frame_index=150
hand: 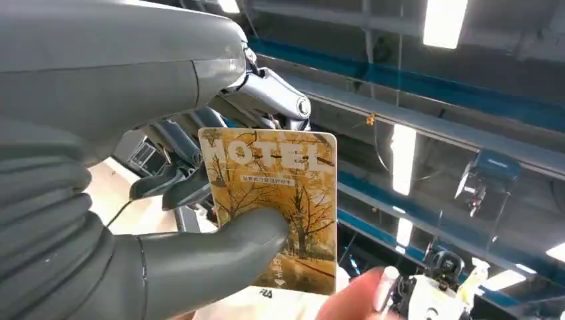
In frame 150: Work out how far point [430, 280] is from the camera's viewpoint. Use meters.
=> approx. 1.95 m
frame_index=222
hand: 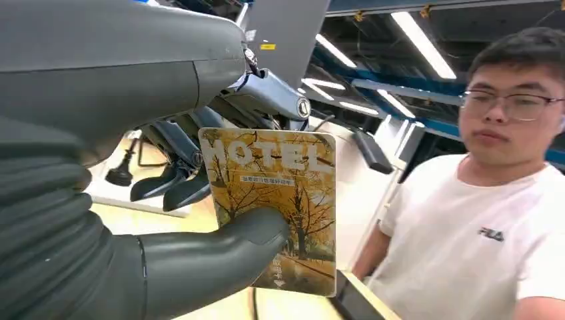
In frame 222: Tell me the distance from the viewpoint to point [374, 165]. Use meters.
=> approx. 0.46 m
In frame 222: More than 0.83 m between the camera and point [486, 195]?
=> no
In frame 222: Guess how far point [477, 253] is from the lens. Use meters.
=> approx. 0.52 m
